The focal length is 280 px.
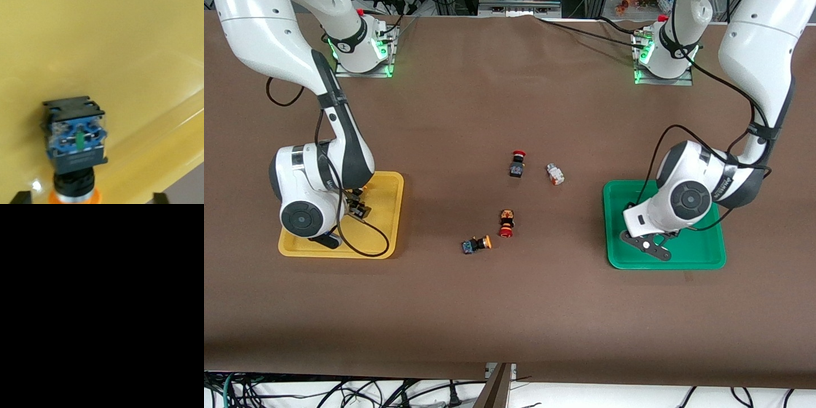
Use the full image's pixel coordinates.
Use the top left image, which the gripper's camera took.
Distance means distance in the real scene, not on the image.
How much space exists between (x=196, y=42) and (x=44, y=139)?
138 millimetres

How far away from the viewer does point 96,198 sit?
209 mm

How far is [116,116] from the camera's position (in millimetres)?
219

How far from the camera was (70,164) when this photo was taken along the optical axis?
182mm

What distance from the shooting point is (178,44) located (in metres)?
0.215

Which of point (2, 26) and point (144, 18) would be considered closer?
point (2, 26)

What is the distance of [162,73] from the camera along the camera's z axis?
0.220 metres

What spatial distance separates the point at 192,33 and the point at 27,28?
12.4cm

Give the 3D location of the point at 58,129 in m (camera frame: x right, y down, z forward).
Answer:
(-0.026, 0.016, 0.170)

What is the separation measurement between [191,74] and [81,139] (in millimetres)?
114

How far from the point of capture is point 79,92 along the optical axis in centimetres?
19.7

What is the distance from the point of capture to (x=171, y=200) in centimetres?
29.3

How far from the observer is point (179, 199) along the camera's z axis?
0.981 feet

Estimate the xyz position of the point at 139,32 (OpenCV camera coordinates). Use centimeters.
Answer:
(2.6, -4.9, 19.7)

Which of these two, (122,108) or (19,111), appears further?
(122,108)

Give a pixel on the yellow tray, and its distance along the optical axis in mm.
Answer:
(24, 14), 163 mm

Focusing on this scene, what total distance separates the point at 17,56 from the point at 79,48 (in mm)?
39

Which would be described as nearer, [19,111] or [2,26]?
[2,26]
